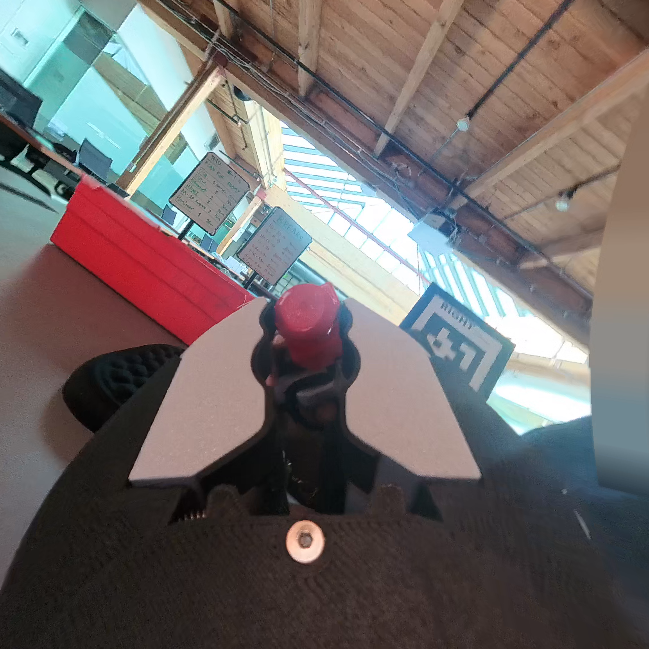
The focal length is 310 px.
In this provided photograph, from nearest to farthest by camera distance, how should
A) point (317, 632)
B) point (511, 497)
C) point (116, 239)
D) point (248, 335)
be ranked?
point (317, 632), point (511, 497), point (248, 335), point (116, 239)

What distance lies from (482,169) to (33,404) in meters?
4.422

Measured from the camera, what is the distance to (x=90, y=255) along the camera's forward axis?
41.1cm

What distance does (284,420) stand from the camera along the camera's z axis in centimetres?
22.3

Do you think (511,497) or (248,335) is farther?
(248,335)

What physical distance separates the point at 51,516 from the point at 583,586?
88mm

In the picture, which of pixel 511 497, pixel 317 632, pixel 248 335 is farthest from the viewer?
pixel 248 335

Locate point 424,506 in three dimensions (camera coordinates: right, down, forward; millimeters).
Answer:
(19, 36, 63)

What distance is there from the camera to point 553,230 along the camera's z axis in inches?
153.00

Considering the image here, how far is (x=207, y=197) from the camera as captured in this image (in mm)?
1509

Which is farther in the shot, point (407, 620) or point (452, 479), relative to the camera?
point (452, 479)

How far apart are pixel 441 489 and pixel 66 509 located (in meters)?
0.070

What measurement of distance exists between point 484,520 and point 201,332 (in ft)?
1.329

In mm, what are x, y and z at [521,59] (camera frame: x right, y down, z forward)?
(1510, -2042, 2518)

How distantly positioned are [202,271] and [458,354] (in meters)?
0.588

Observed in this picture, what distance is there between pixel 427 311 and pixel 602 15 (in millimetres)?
2707

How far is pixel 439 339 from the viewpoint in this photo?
73.9cm

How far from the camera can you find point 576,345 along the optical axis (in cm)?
442.6

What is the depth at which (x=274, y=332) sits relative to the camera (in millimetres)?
126

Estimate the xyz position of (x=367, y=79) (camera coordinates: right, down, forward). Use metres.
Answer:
(0.474, -2.768, 3.590)

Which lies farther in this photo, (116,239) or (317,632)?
(116,239)

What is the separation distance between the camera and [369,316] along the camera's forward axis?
113 mm

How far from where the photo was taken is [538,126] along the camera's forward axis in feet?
9.440
